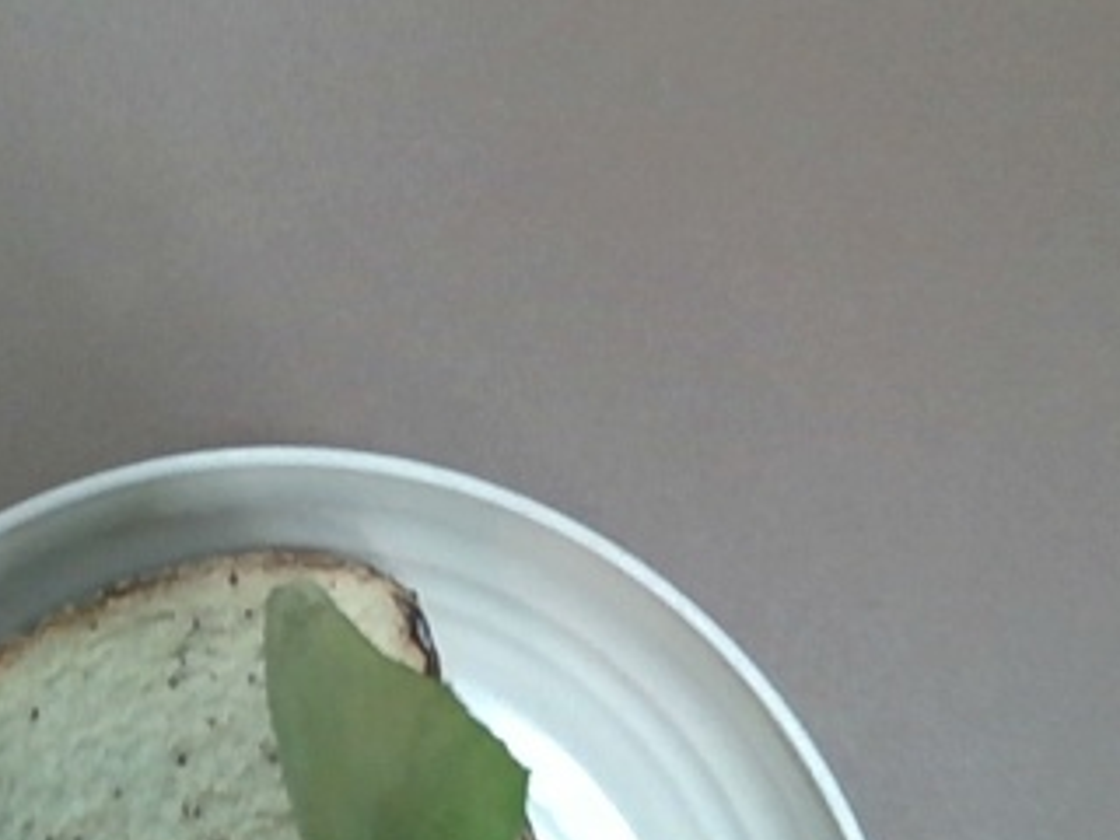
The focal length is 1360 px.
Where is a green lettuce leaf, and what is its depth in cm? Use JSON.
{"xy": [400, 789], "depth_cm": 13.8}
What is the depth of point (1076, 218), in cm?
26.2
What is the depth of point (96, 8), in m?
0.264
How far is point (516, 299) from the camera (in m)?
0.254
